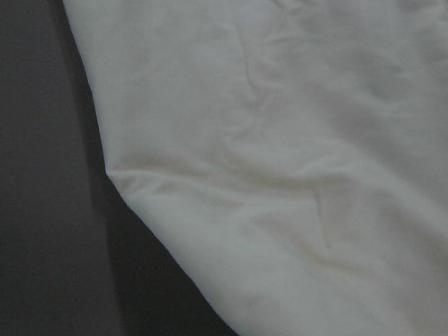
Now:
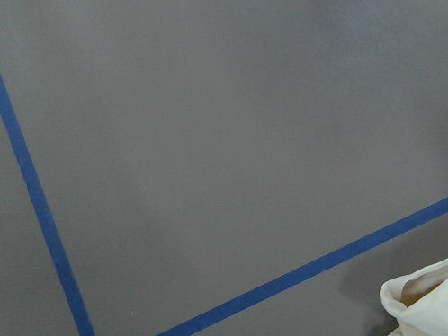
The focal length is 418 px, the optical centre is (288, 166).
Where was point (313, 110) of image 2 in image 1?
out of view
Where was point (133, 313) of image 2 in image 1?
out of view
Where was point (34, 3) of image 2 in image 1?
out of view
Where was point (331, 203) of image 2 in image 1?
out of view
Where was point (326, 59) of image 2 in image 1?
out of view
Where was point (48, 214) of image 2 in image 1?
out of view
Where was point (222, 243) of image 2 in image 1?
out of view
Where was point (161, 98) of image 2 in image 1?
out of view
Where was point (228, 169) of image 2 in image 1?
out of view
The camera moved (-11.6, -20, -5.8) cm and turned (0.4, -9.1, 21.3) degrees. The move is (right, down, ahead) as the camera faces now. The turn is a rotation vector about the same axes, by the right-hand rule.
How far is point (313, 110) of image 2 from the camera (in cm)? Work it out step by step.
Match in image 1: out of view, so can't triangulate
Depth by eye ~ 33.1 cm
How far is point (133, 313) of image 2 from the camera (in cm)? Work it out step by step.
Match in image 1: out of view, so can't triangulate
Depth by eye ~ 29.5 cm
